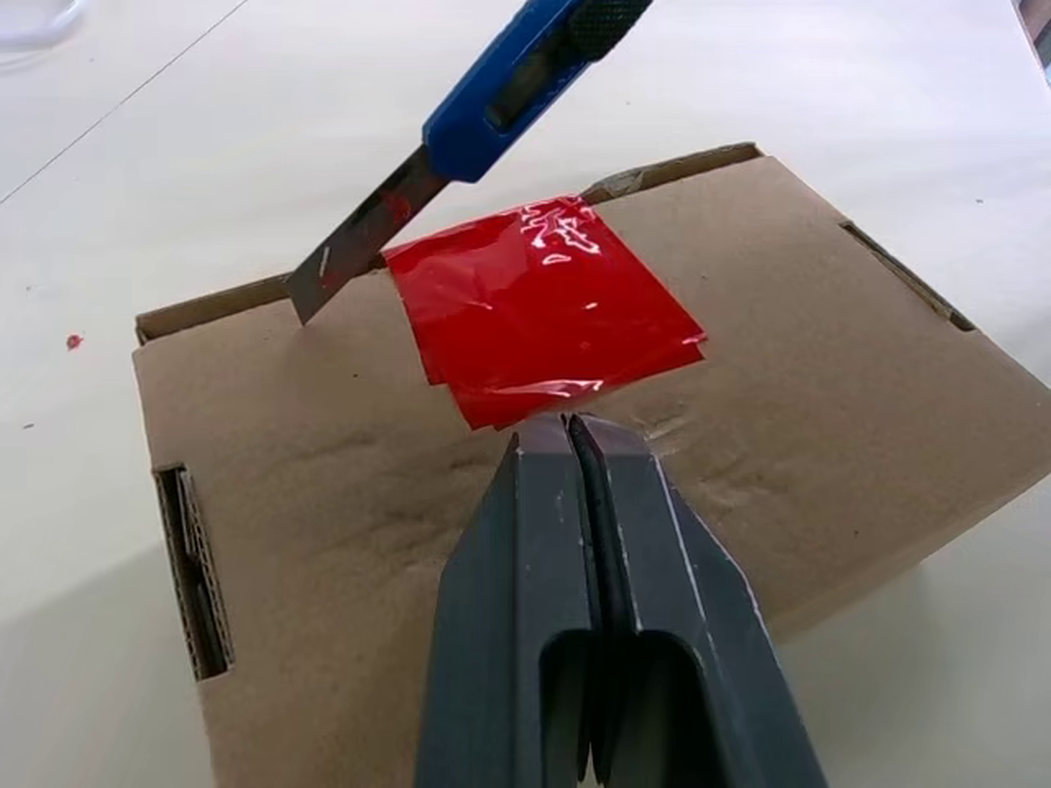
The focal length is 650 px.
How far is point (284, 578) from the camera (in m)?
0.094
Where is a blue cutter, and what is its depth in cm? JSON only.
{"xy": [555, 36], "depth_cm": 9.5}
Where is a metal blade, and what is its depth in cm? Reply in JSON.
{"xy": [348, 253], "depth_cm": 12.3}
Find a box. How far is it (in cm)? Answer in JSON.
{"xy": [851, 426], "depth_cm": 11.5}
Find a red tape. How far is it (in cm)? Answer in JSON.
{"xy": [534, 311], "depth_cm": 13.3}
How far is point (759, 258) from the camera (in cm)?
14.5
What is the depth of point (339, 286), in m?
0.126
